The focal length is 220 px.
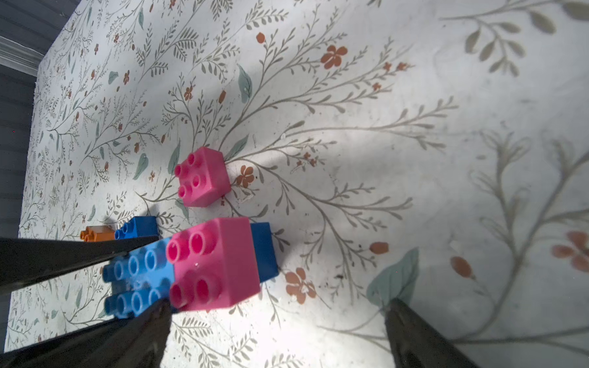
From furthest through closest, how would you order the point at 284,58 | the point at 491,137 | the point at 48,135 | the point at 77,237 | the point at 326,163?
the point at 48,135, the point at 77,237, the point at 284,58, the point at 326,163, the point at 491,137

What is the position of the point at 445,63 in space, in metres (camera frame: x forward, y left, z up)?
(0.105, -0.068, 0.051)

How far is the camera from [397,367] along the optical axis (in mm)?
89

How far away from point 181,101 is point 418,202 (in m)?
0.21

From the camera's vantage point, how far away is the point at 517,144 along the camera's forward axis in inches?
3.57

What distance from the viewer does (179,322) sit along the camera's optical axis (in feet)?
0.57

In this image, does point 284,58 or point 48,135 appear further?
point 48,135

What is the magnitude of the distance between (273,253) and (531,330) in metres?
0.11

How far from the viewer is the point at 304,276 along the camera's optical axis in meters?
0.13

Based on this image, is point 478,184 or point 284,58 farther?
point 284,58

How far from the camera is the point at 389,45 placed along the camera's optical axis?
11.7 centimetres

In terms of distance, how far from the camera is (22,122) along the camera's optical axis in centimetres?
51.3

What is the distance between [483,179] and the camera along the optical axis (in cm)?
9.4

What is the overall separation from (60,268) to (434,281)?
0.16 m

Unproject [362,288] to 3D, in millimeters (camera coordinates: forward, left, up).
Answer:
(112, -33, -48)

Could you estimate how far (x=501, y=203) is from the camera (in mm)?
91

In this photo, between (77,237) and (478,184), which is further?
(77,237)

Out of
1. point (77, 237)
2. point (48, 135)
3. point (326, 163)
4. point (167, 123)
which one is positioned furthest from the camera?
point (48, 135)

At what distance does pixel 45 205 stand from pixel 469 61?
62.5cm

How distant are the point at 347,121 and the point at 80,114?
445 millimetres

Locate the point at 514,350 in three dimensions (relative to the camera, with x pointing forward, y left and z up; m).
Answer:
(0.085, -0.080, -0.057)

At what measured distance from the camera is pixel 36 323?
346 millimetres

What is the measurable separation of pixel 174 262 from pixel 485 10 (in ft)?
0.55
